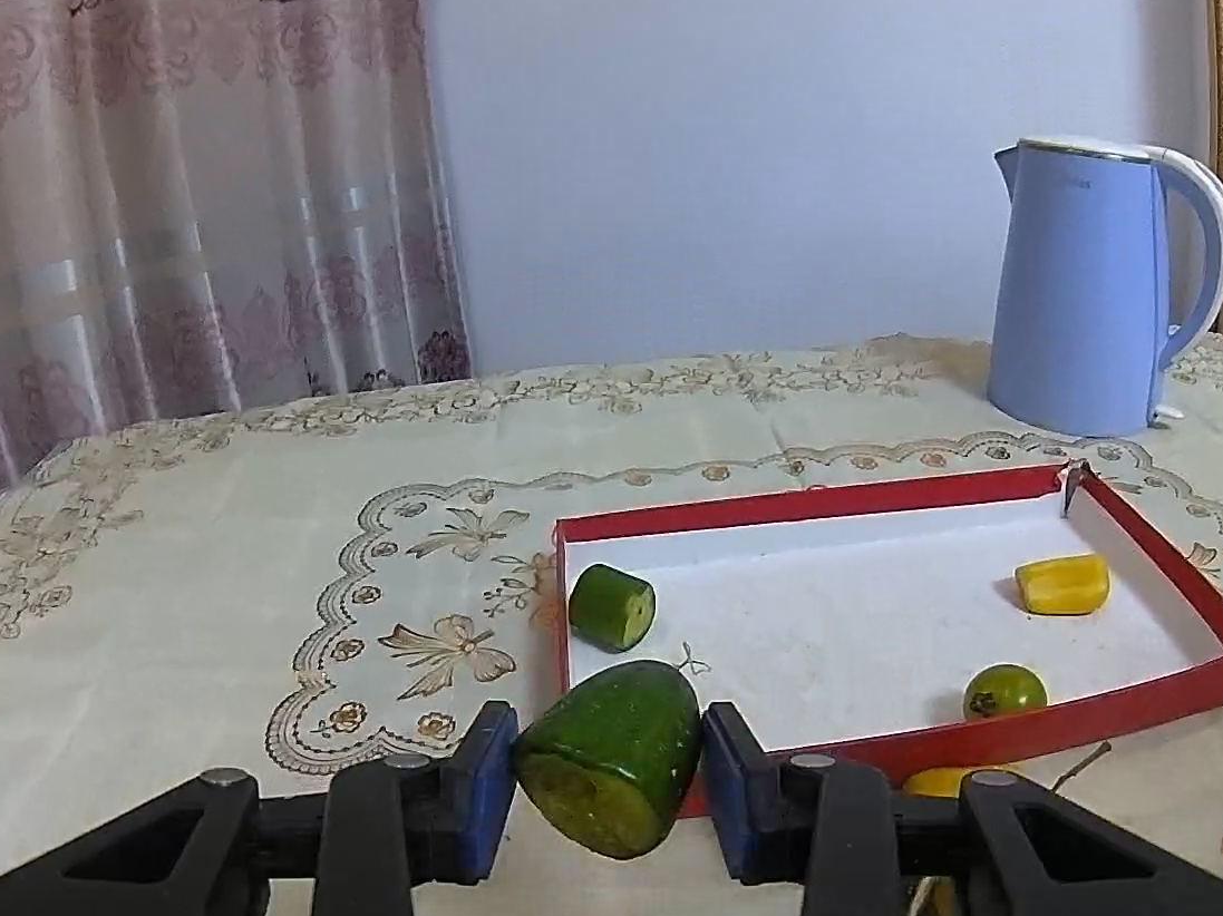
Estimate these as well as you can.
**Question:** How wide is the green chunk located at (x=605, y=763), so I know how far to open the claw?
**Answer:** 32 mm.

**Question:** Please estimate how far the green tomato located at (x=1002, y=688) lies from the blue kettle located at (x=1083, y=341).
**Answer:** 393 mm.

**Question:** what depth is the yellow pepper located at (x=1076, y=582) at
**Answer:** 377 mm.

